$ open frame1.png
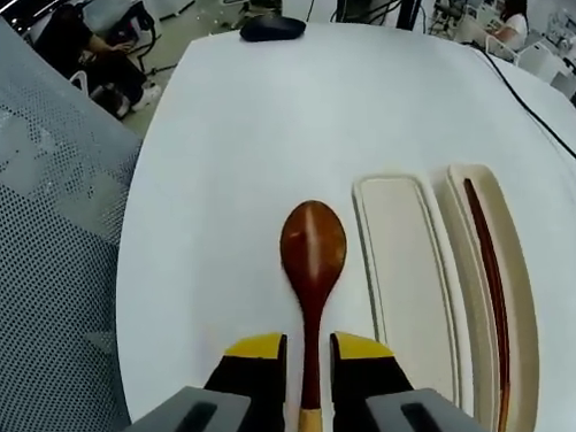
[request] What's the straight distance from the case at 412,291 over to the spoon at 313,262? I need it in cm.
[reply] About 6.7 cm
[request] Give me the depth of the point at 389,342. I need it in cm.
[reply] About 12.1 cm
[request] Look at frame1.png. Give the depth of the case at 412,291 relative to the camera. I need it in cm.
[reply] About 13.3 cm
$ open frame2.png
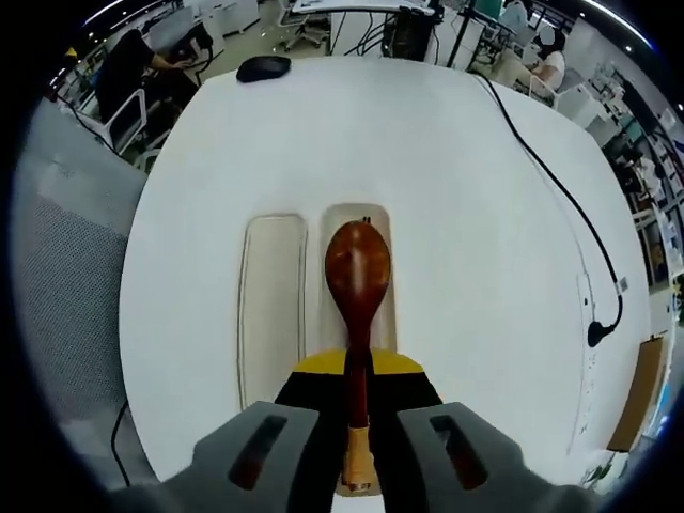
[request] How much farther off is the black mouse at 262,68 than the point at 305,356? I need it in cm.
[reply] About 10.4 cm
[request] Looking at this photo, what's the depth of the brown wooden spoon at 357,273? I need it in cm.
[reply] About 12.6 cm
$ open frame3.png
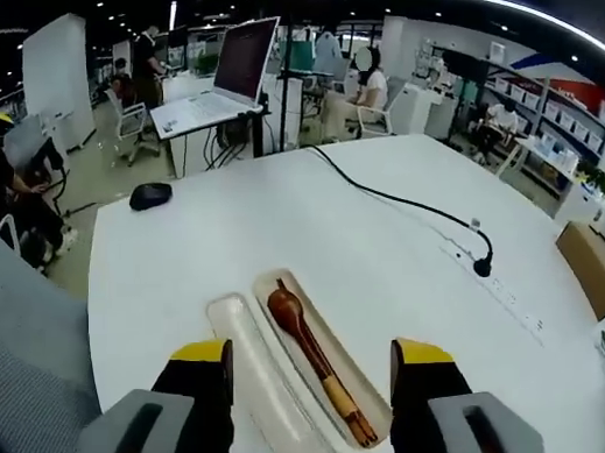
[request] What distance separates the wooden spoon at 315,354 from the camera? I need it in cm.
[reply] About 23.9 cm
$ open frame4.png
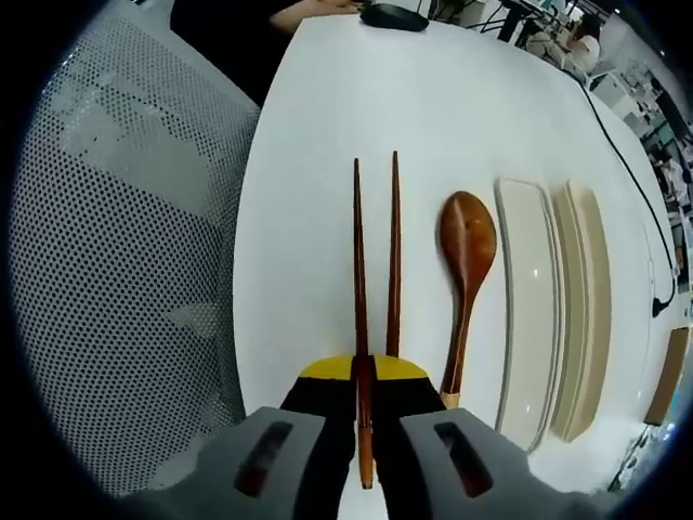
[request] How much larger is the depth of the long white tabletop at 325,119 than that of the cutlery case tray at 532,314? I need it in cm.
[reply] About 3.4 cm
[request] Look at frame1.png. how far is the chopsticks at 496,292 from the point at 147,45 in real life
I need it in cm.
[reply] About 247.0 cm
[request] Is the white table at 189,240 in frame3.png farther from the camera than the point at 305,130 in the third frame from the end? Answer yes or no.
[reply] Yes
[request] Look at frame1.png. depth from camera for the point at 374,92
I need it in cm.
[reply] About 22.3 cm
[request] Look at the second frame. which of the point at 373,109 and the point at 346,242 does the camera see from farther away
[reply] The point at 373,109
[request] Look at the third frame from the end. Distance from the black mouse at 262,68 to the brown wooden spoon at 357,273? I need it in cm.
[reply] About 36.8 cm
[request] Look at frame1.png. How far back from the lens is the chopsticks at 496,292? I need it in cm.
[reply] About 11.8 cm
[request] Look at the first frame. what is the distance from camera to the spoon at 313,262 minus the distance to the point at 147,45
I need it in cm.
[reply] About -132.0 cm
